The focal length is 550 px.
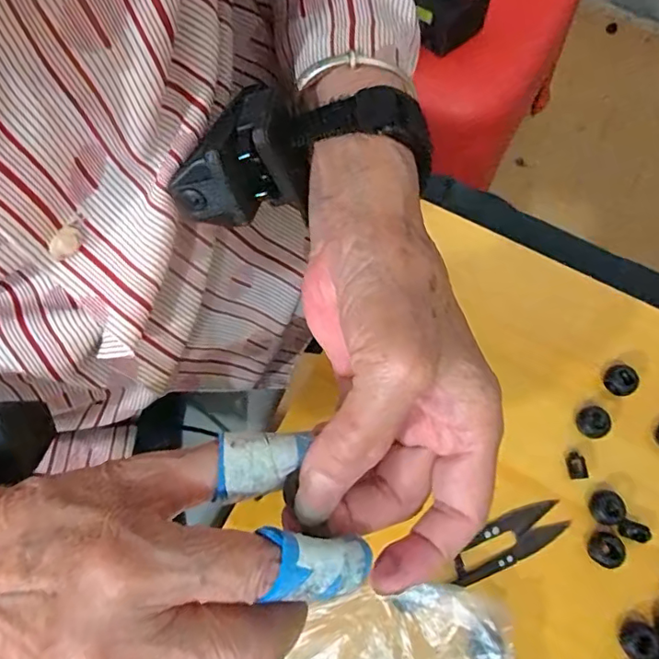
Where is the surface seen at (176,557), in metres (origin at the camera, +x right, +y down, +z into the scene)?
(-0.043, 0.064, 0.154)

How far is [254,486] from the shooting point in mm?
192

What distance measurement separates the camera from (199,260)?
0.866ft

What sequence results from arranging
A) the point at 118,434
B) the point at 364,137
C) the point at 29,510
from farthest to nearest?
the point at 118,434
the point at 364,137
the point at 29,510

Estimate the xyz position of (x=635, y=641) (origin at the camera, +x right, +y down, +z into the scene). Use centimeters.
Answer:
(15.2, 15.5, 27.1)

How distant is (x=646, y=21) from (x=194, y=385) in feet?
3.69

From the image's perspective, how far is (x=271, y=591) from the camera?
16.6 centimetres

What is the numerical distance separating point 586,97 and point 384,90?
97.6 cm

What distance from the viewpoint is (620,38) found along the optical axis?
3.316ft

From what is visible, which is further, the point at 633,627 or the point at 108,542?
the point at 633,627

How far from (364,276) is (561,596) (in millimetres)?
221

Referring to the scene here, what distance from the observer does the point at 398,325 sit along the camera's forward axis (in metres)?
0.17

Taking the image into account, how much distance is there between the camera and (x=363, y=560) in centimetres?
18.3

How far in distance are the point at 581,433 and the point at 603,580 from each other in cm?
7.7

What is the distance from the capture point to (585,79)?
101.0 cm

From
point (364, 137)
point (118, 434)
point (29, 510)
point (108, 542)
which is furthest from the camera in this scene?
point (118, 434)

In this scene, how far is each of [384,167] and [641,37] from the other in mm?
1095

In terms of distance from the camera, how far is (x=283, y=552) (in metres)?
0.17

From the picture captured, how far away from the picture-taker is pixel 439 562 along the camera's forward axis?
188 mm

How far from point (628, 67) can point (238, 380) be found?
1029 mm

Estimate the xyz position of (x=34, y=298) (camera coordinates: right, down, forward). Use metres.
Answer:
(-0.124, -0.013, 0.229)

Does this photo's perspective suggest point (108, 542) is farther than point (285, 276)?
No

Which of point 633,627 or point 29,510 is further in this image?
point 633,627
